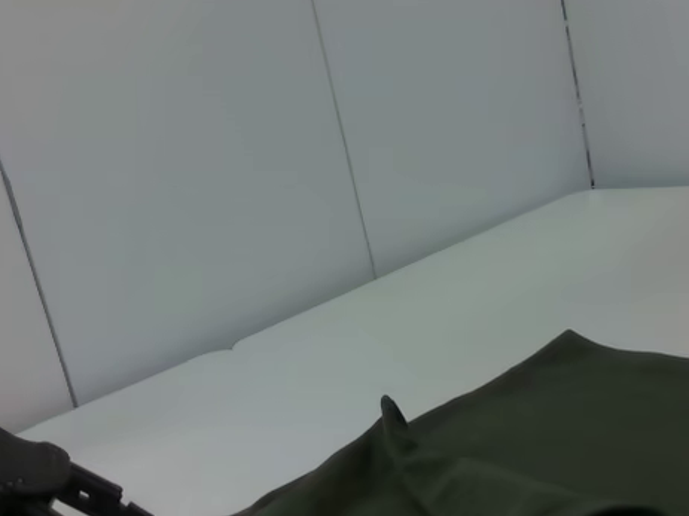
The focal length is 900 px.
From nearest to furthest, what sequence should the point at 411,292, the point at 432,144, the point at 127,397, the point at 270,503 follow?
the point at 270,503 < the point at 127,397 < the point at 411,292 < the point at 432,144

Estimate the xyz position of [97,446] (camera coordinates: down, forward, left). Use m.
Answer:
(0.155, 0.738, 0.203)

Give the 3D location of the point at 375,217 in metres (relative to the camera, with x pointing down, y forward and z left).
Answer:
(-0.048, 1.074, -0.037)

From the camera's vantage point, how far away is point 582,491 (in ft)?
1.647

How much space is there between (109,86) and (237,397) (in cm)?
33.1

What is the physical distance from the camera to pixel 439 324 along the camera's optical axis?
84.5 cm

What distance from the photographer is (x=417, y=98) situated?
1.102 meters

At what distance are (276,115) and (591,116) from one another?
481mm

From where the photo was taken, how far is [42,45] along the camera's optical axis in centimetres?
82.9

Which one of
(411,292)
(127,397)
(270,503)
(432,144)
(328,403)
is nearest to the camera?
(270,503)

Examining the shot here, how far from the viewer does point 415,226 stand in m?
1.110

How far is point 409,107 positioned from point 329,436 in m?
0.548

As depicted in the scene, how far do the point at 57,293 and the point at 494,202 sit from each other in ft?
1.924

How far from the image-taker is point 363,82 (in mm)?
1054

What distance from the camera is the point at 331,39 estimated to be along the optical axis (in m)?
1.025

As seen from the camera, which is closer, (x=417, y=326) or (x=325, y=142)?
(x=417, y=326)

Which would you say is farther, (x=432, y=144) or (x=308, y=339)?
(x=432, y=144)

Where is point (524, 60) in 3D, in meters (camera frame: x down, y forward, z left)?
(-0.260, 1.197, -0.236)

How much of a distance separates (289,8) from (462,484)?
635 mm

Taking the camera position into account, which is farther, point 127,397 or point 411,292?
point 411,292

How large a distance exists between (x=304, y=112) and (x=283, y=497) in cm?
54.5

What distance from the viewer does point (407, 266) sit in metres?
1.099

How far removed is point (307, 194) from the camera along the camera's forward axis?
101.4 centimetres
